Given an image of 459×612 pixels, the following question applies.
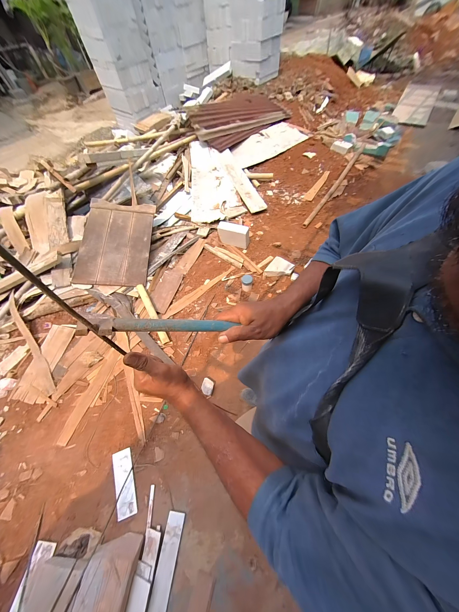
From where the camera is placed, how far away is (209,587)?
0.881 meters

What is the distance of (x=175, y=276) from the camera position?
1.756m

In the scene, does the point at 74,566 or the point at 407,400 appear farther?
the point at 74,566

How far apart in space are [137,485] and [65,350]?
39.35 inches

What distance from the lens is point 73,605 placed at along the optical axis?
0.812 meters

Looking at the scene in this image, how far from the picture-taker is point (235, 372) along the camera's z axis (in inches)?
54.03

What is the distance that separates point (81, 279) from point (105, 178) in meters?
1.219

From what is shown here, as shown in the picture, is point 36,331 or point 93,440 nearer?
point 93,440

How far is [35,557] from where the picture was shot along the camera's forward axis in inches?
36.81

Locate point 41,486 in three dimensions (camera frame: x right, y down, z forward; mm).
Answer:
(-996, 957, 1056)

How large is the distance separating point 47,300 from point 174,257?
3.422 ft

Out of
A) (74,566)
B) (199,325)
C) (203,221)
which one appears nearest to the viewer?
(199,325)

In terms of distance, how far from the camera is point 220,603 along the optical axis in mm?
876

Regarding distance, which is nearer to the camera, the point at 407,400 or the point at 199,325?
the point at 407,400

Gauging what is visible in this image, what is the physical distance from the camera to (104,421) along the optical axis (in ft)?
3.945

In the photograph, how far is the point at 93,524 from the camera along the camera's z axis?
3.242 feet

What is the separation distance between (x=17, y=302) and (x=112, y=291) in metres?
0.724

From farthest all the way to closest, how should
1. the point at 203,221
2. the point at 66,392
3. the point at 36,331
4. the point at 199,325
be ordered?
the point at 203,221, the point at 36,331, the point at 66,392, the point at 199,325

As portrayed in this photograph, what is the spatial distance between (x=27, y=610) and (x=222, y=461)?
1.443m

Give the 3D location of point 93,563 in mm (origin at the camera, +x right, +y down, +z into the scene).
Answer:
(-606, 1145, 882)

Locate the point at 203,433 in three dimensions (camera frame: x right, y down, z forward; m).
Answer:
(-0.043, 0.209, 0.324)

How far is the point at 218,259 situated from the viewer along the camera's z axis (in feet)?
6.070

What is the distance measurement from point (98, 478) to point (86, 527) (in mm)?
187
